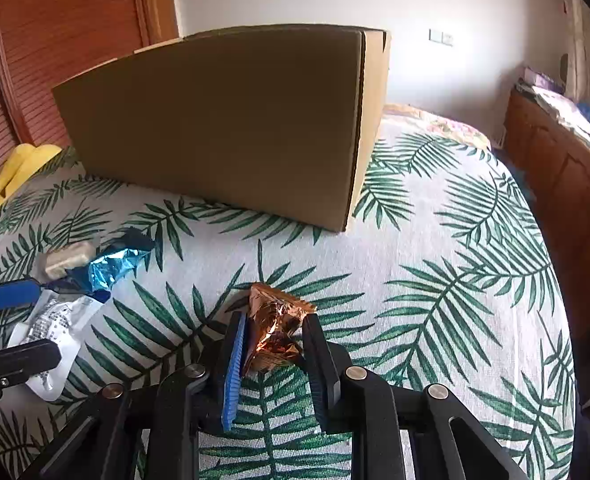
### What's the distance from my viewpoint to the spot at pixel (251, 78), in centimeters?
Estimated at 12.0 cm.

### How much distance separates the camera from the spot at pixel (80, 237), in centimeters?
I'd say 18.0 cm.

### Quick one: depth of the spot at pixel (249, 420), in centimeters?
It's roughly 10.0 cm from the lens.

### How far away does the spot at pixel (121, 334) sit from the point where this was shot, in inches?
The depth is 4.9 in.

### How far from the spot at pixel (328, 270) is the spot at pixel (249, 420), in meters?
~0.093 m

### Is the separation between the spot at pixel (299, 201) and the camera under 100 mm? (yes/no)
No

